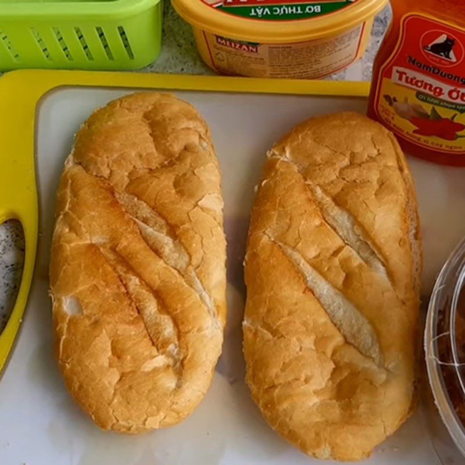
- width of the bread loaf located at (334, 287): 9.1 centimeters
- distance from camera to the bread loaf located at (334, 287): 54.9 centimeters
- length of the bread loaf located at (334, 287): 18.0 centimeters
